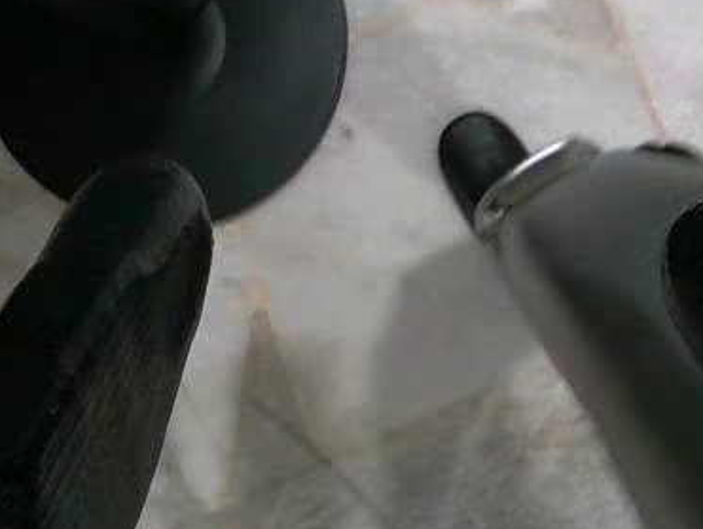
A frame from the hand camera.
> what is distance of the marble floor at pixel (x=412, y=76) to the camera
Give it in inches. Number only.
23.3
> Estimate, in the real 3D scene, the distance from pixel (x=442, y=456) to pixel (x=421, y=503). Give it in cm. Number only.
4.4
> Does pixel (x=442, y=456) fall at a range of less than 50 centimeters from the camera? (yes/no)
No.
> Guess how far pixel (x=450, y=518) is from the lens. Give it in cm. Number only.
65.4
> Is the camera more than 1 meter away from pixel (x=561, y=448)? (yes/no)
No.
